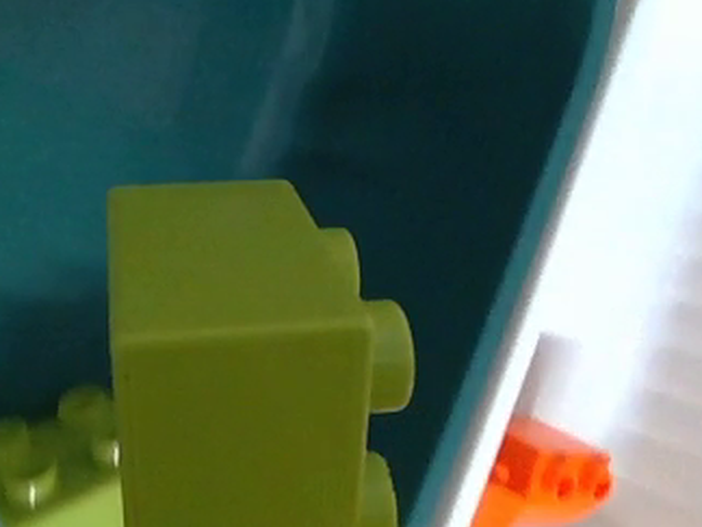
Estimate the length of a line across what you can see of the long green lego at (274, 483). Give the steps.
Physical span ≈ 1.8 cm
Edges: (123, 489), (362, 480)
Apparent span = sqrt((362 - 123)^2 + (489 - 480)^2) = 239 px
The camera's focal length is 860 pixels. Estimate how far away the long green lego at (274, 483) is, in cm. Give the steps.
Depth = focal length * physical span / apparent span = 860 * 1.8 / 239 = 6.5 cm
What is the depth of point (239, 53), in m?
0.173
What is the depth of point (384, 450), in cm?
14.9
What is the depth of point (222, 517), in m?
0.066
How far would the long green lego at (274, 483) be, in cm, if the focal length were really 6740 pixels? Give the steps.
Depth = focal length * physical span / apparent span = 6740 * 1.8 / 239 = 50.8 cm
